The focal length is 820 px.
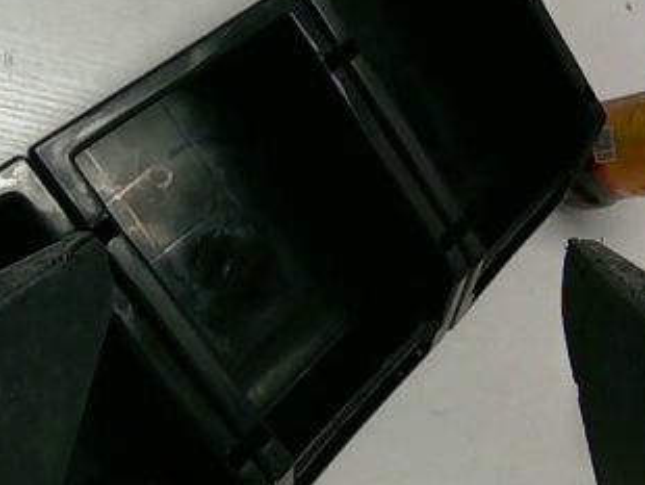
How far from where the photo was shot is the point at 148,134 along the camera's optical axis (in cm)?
35.6

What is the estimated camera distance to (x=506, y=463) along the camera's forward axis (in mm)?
452

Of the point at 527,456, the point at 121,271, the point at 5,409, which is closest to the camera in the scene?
the point at 5,409

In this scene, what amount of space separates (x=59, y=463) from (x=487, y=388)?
346mm

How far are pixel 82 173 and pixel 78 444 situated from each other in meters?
0.122

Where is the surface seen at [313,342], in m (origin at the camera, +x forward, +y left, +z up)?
(0.388, 0.004, -0.046)

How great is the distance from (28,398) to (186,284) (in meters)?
0.242

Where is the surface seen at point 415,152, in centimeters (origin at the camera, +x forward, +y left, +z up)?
(33.4, -3.8, 3.7)

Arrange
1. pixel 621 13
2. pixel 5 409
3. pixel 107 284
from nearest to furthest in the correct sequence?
pixel 5 409, pixel 107 284, pixel 621 13

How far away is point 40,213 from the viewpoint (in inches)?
10.11

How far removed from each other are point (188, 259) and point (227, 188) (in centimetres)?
3.7

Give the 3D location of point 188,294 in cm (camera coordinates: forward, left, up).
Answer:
(36.0, 5.8, -2.2)

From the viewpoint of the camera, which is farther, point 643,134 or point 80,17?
point 643,134

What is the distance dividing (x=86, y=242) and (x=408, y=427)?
11.96 inches

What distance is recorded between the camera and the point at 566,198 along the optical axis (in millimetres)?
486

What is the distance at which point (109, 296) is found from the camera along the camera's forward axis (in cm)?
15.5

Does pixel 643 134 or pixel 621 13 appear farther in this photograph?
pixel 621 13

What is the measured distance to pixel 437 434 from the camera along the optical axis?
0.429 metres

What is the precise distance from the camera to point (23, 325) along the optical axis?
0.382ft

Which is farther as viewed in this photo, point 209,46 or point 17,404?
point 209,46

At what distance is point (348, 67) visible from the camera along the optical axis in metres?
0.320

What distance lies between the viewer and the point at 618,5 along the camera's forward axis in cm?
53.6
